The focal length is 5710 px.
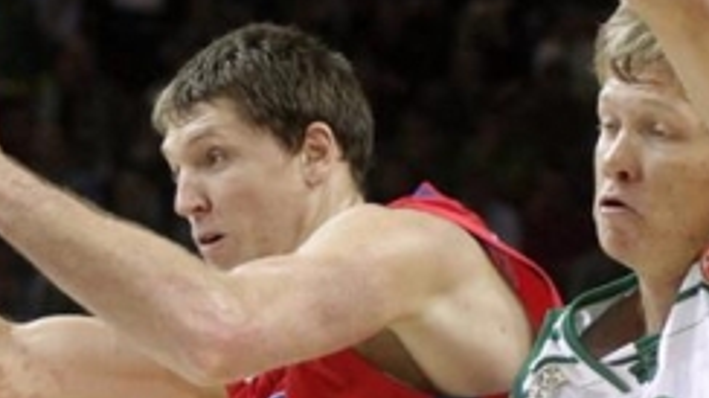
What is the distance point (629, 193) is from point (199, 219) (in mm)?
2087

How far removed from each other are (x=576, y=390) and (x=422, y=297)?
88 centimetres

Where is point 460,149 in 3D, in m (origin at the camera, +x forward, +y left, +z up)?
(27.42, -0.51, 0.24)

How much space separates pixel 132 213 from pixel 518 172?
216 centimetres

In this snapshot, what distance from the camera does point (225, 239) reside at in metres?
10.6

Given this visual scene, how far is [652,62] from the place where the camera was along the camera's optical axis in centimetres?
861

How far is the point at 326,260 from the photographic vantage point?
928cm

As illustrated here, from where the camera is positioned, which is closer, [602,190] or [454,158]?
[602,190]

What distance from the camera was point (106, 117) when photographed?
91.6ft

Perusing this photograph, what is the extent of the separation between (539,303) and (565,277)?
14.7 metres

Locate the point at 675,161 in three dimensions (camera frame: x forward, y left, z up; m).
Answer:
(8.56, -0.48, 0.06)

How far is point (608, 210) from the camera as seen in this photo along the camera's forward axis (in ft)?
28.4

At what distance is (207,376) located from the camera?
8747 millimetres

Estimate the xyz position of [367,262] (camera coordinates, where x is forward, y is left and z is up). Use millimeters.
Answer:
(9372, -21, -105)

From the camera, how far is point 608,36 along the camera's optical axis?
8.84 metres

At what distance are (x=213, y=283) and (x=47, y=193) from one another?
29 centimetres

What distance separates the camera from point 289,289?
9.00 metres

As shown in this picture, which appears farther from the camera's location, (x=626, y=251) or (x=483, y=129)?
(x=483, y=129)

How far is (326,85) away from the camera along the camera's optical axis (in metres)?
10.6

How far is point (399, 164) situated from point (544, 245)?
1.53 m

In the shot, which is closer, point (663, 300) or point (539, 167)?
point (663, 300)
